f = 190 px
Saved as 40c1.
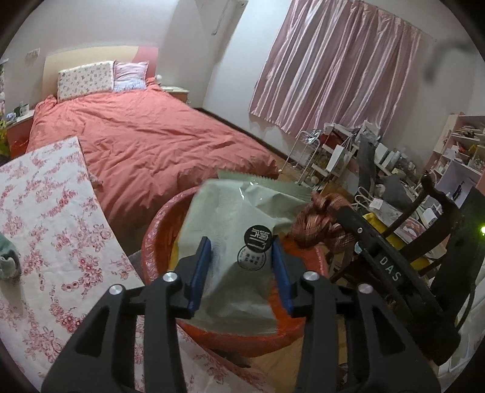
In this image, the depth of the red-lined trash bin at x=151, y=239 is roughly 21 cm.
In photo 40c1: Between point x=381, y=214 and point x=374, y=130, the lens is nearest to point x=381, y=214.
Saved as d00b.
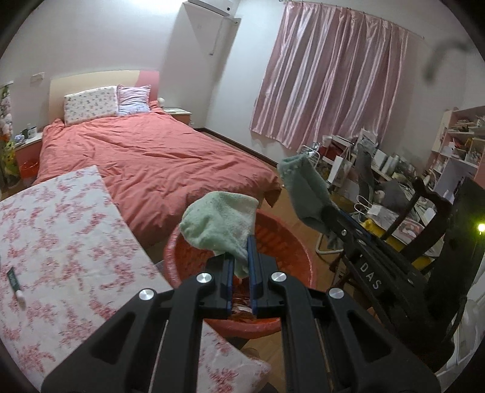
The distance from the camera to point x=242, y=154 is 136 cm.
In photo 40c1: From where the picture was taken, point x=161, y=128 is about 101 cm away.
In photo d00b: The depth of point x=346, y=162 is 160 cm.
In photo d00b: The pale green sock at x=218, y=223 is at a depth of 12 cm.
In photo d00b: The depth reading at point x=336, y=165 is 164 cm.
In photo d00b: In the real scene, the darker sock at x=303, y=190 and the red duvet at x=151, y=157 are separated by 109 cm, point to point.
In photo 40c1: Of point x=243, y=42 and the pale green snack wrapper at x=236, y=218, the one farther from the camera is point x=243, y=42.
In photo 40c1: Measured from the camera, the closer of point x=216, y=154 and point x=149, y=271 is point x=149, y=271.
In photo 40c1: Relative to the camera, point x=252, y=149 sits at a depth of 114 cm.
